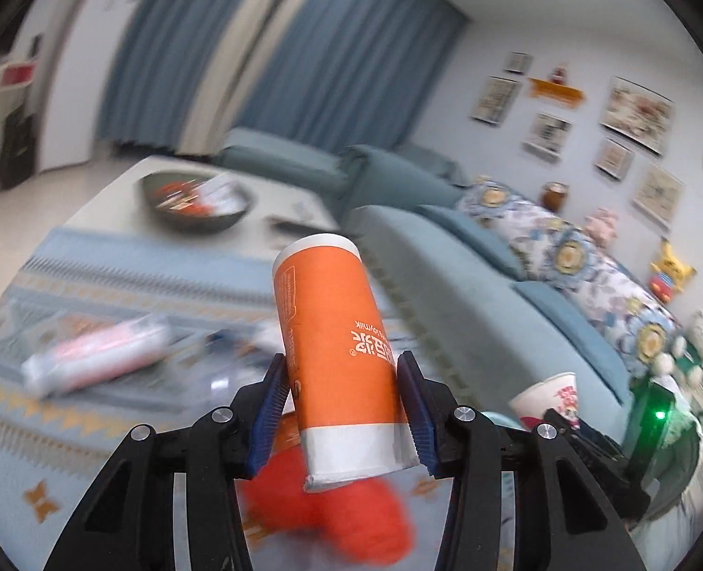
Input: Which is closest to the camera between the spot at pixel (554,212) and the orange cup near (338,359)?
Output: the orange cup near (338,359)
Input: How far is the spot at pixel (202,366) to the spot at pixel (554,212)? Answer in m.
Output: 1.721 m
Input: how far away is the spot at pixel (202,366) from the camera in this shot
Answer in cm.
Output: 28.6 cm
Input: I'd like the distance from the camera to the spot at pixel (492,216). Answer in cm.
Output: 133.5 cm
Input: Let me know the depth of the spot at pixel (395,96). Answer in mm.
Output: 2167 mm
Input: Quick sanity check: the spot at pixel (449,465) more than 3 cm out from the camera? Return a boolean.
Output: true
